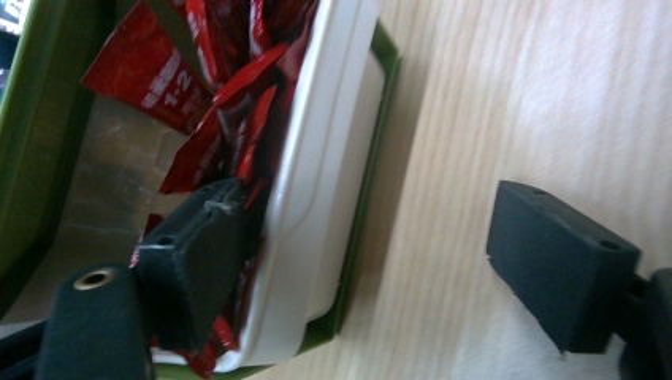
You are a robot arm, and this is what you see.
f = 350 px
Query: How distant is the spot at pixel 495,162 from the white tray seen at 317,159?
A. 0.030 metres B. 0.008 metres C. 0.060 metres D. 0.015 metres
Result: C
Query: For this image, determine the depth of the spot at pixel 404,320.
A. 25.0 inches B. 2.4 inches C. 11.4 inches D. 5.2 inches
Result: D
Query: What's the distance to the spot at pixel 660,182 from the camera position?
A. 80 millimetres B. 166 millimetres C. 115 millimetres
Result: A
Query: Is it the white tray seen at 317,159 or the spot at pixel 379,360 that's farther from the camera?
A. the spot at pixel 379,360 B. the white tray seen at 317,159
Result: A
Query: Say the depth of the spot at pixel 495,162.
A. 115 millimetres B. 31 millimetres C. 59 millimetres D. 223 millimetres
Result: A
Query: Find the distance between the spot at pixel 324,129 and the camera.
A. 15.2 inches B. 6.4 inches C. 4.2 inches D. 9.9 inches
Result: C
